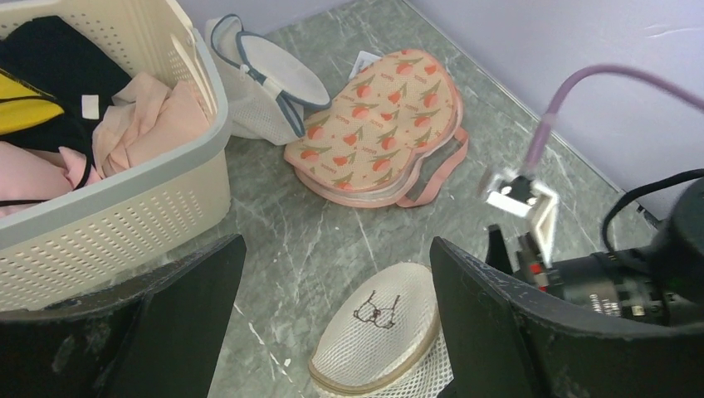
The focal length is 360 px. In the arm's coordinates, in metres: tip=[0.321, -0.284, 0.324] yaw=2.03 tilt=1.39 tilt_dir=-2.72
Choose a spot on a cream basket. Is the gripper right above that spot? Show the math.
Cream basket: at (86, 235)
Where the gripper would land: (297, 341)
Offset right in the picture ≈ -0.193 m
Offset up in the picture ≈ 0.062 m
Picture right, in the arm's axes = (cos(yaw), sin(yaw)) = (cos(2.03), sin(2.03)) = (-0.443, 0.896)
Picture up, in the arm's axes = (-sin(yaw), cos(yaw)) = (-0.896, -0.443)
Move = offset right · picture right + offset up · picture up = -0.193 · (-0.443, 0.896) + 0.062 · (-0.896, -0.443) = (0.030, -0.200) m
Goal = tip + move = (0.321, -0.284) + (0.030, -0.200) = (0.351, -0.484) m
Length of the move = √(0.030² + (-0.200)²) = 0.202 m
Lined up (within 0.02 m)? 0.202 ≥ 0.02, so no
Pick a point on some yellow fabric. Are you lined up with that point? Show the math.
Yellow fabric: at (25, 114)
Where the gripper would land: (297, 341)
Offset right in the picture ≈ -0.292 m
Offset up in the picture ≈ 0.187 m
Picture right, in the arm's axes = (cos(yaw), sin(yaw)) = (cos(2.03), sin(2.03)) = (-0.443, 0.896)
Picture up, in the arm's axes = (-sin(yaw), cos(yaw)) = (-0.896, -0.443)
Move = offset right · picture right + offset up · picture up = -0.292 · (-0.443, 0.896) + 0.187 · (-0.896, -0.443) = (-0.038, -0.344) m
Goal = tip + move = (0.321, -0.284) + (-0.038, -0.344) = (0.283, -0.628) m
Length of the move = √((-0.038)² + (-0.344)²) = 0.346 m
Lined up (within 0.02 m)? 0.346 ≥ 0.02, so no
